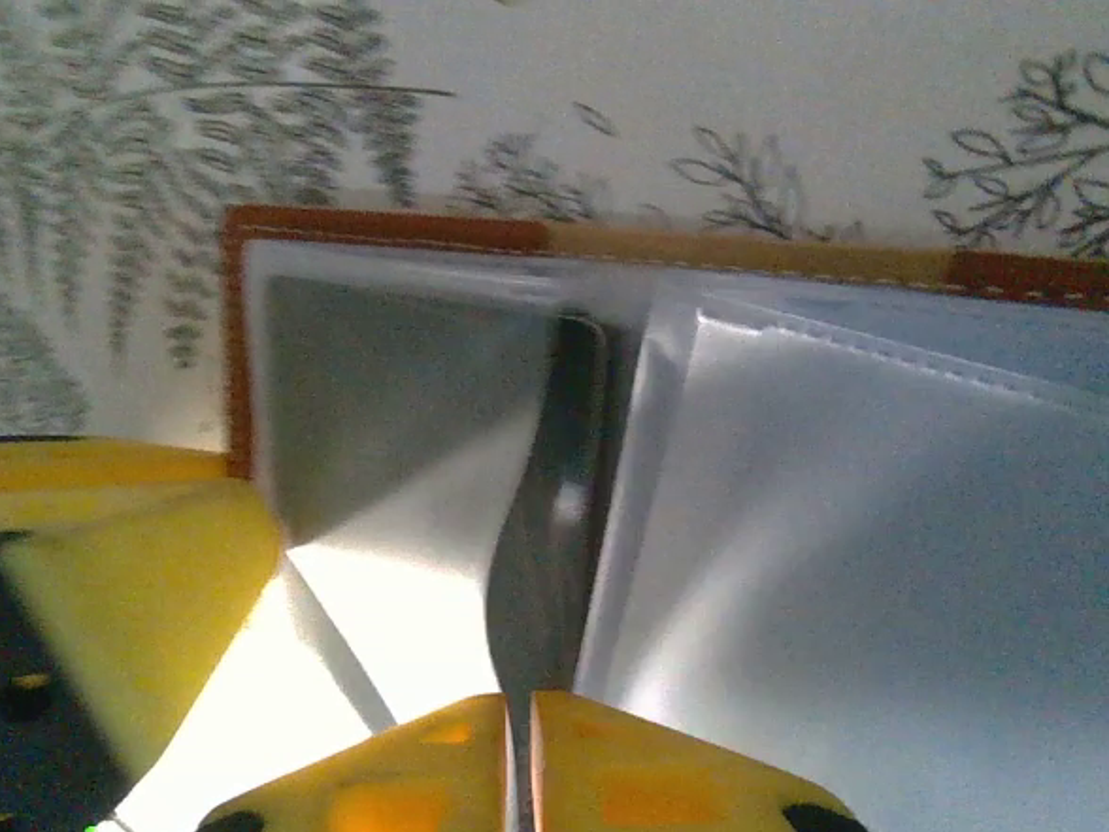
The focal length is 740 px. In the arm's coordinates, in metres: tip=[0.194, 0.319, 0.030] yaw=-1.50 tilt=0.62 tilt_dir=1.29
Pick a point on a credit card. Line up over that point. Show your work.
Credit card: pixel (553, 489)
Spot straight below the gripper: (577, 678)
Error right in the picture ≈ -0.004 m
Error up in the picture ≈ 0.027 m
Picture right, in the arm's axes = (cos(yaw), sin(yaw)) = (cos(-1.50), sin(-1.50)) = (0.071, -0.997)
Picture up, in the arm's axes = (-sin(yaw), cos(yaw)) = (0.997, 0.071)
Move = error right * picture right + error up * picture up = -0.004 * (0.071, -0.997) + 0.027 * (0.997, 0.071) = (0.027, 0.006) m
Goal = tip + move = (0.194, 0.319) + (0.027, 0.006) = (0.221, 0.325) m
Distance to move = sqrt(0.027^2 + 0.006^2) = 0.028 m
Lined up already (within 0.02 m)? 0.028 >= 0.02, so no
